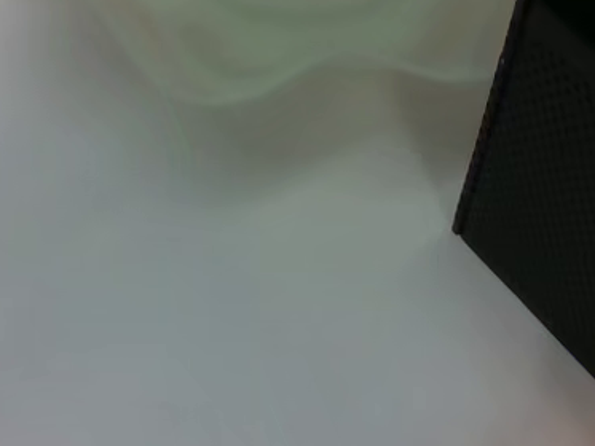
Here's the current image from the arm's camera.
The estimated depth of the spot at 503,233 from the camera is 25.5 cm.
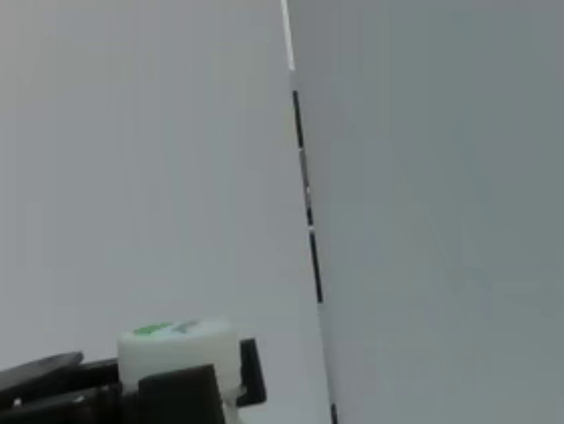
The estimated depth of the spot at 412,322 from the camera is 81.7 cm.
